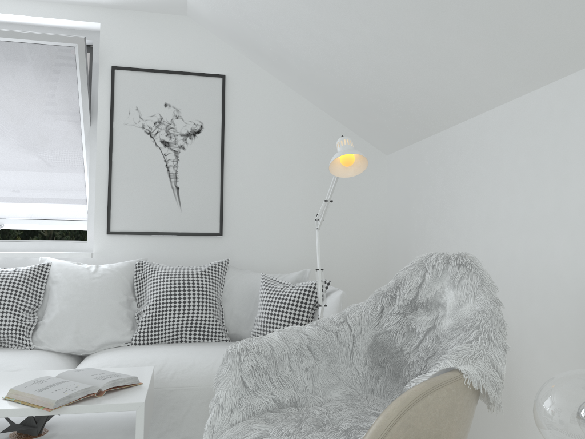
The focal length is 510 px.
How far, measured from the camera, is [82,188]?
139 inches

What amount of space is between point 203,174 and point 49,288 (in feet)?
3.77

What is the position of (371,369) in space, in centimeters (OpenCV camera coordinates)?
(26, 51, 171)

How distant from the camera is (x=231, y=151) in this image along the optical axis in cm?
337

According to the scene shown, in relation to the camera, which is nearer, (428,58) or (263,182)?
(428,58)

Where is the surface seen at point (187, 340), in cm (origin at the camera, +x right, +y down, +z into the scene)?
(-55, 64, 266)

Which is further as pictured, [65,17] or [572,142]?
[65,17]

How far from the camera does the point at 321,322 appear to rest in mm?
1771

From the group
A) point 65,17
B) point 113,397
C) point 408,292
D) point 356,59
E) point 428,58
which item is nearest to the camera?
point 113,397

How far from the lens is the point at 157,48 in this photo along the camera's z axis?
3302 millimetres

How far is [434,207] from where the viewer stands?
9.46 ft

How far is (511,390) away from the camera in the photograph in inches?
85.6

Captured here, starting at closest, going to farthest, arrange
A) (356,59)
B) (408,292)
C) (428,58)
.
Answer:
(408,292) < (428,58) < (356,59)

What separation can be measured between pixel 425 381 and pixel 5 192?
10.7ft

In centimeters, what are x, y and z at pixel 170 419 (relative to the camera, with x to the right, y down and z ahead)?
(-52, 86, 218)

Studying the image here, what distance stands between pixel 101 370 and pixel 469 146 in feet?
6.39

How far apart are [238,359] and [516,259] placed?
1.29 m

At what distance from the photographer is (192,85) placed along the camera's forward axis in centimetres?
333

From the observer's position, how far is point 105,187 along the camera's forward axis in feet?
10.5

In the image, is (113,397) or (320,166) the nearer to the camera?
(113,397)

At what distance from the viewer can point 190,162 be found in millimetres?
3302

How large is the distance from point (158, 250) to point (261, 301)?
96cm

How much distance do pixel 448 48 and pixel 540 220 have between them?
2.63 ft
